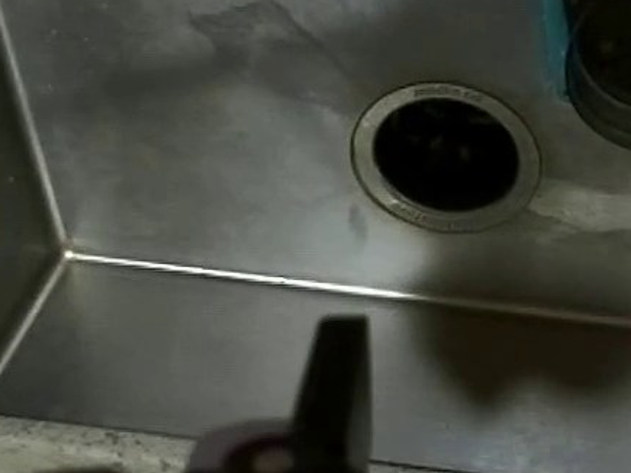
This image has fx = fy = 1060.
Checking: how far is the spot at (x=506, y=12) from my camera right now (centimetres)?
about 56.4 cm

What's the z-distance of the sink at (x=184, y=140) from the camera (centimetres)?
about 67.3 cm

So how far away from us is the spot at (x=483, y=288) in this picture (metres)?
about 0.700 m

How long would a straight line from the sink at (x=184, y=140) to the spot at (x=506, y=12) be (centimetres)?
about 22.1 cm

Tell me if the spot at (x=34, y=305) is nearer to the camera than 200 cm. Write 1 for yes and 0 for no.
1

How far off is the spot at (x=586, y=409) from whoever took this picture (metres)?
about 0.645 m

